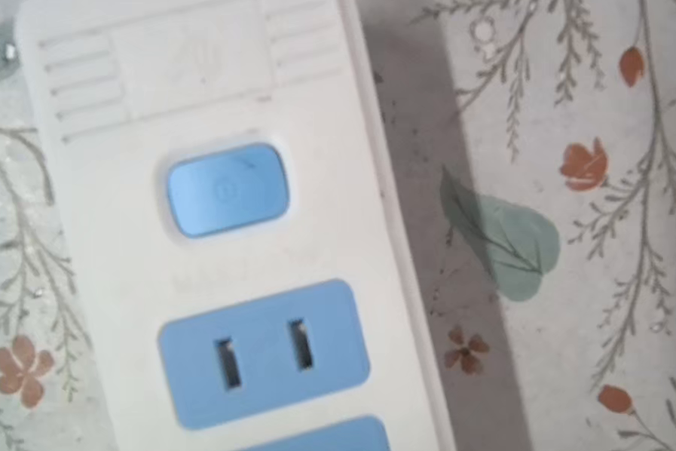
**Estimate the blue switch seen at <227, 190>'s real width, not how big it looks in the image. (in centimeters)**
1.2 centimeters.

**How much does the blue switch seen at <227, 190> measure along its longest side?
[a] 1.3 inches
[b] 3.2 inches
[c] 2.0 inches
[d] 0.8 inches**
d

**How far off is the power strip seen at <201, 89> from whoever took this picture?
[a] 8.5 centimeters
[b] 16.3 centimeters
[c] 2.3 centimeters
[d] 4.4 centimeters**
a

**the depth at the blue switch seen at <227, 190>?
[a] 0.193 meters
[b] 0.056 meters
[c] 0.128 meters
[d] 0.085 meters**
d

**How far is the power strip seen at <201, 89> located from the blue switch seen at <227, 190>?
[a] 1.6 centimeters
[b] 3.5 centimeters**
a

